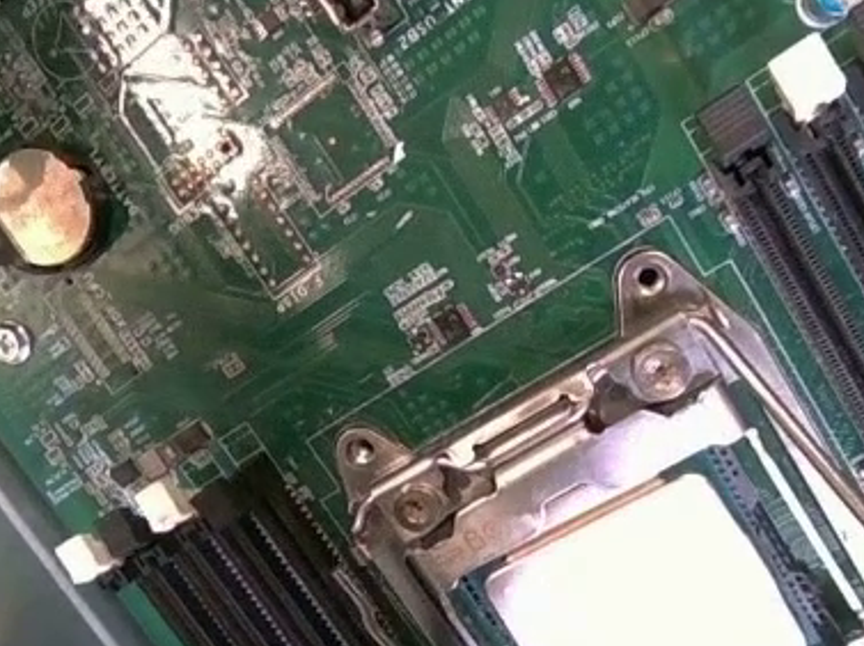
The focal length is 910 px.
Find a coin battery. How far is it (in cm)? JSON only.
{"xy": [40, 207], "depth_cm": 15.4}
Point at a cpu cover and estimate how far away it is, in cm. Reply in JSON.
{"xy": [539, 459], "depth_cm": 14.7}
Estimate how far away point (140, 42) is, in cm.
14.6
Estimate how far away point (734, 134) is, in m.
0.11
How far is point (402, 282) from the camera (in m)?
0.15
